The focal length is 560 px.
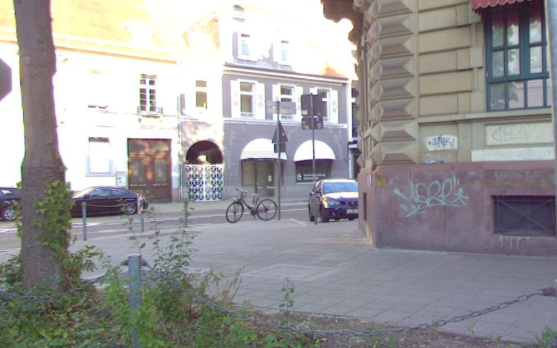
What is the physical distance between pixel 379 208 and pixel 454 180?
131cm

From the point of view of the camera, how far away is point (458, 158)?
8097 mm

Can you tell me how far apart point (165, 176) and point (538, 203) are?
2900 cm

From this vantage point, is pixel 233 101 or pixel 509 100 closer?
pixel 509 100

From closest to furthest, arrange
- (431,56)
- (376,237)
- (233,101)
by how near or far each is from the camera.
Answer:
(431,56), (376,237), (233,101)

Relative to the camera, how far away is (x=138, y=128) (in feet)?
110

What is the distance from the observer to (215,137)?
35895mm

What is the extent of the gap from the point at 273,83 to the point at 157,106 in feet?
25.5

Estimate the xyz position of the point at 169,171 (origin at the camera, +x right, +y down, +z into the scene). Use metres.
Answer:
(-6.23, -0.15, 34.69)

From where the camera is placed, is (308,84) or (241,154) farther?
(308,84)

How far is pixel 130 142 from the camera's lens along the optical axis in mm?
33613

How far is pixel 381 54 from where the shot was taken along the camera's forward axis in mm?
8720

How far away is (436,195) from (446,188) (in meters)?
0.19

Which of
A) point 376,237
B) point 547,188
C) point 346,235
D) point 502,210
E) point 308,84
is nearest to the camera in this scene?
point 547,188

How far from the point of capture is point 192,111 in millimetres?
35125

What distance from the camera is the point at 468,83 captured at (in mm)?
7984

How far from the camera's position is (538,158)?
7.31 metres

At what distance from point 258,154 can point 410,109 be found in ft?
91.4

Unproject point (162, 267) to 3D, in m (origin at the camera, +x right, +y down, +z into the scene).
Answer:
(-1.66, 1.33, 8.64)

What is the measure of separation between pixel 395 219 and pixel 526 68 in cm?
292

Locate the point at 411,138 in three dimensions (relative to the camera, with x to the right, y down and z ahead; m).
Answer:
(2.04, -0.53, 8.44)

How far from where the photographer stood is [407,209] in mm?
8387

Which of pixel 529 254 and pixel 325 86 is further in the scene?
pixel 325 86
